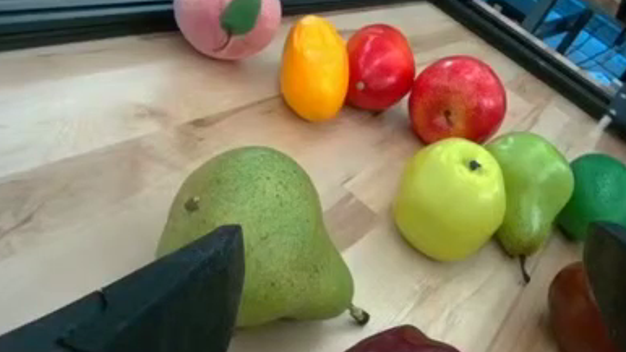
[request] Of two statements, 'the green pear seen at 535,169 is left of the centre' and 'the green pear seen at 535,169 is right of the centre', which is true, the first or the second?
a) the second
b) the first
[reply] a)
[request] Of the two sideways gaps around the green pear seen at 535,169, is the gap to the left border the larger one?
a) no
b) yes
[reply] b)
